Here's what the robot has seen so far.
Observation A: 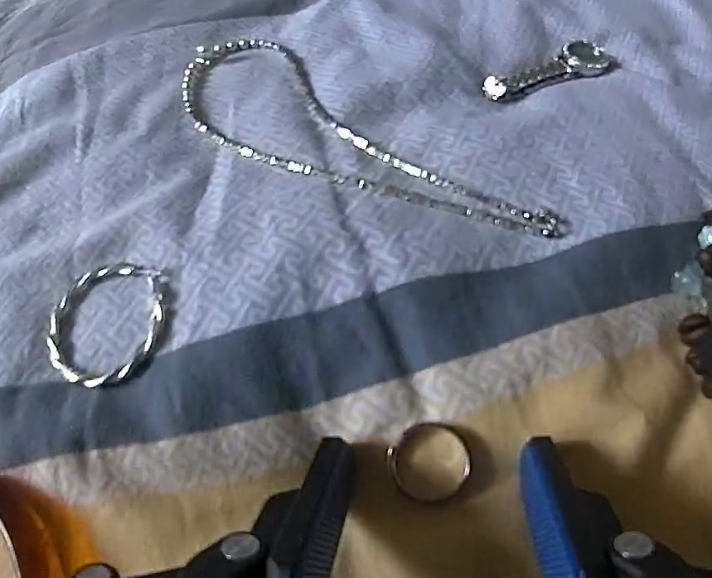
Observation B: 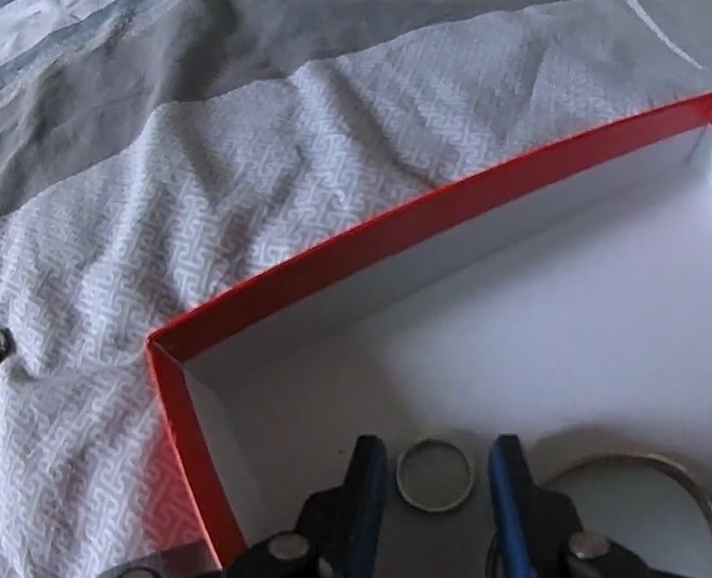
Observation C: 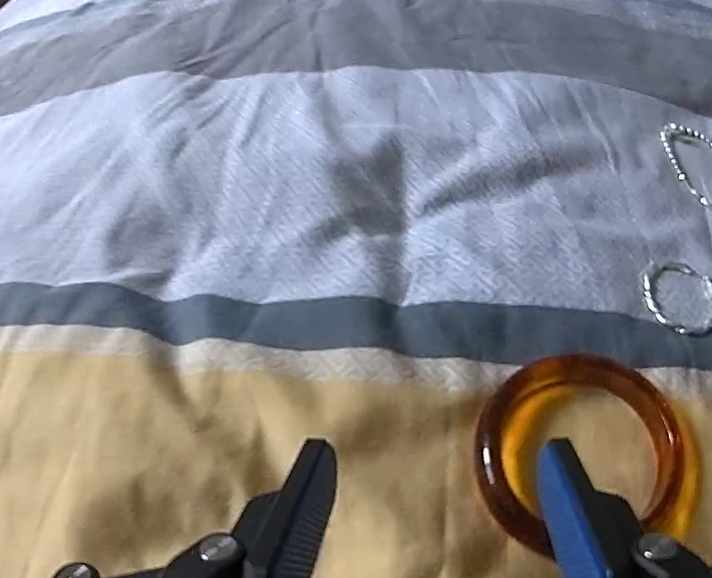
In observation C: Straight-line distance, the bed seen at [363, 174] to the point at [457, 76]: 0.112 m.
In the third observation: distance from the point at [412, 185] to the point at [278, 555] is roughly 0.192 m
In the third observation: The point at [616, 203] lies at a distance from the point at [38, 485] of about 0.287 m.
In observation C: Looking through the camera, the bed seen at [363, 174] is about 0.242 m away.
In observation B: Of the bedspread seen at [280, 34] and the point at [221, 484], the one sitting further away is the bedspread seen at [280, 34].
